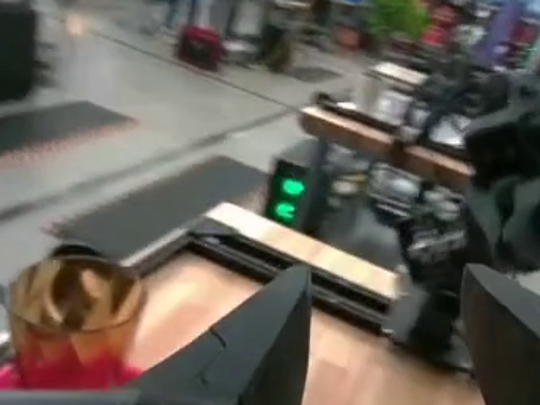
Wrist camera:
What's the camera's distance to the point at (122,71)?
The picture puts the point at (122,71) at a depth of 4.77 metres.
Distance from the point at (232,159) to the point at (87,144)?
The direct distance between the point at (87,144) and the point at (232,159) works out to 0.88 metres.
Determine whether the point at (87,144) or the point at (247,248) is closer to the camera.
Looking at the point at (87,144) and the point at (247,248), what sits nearer the lens is the point at (247,248).
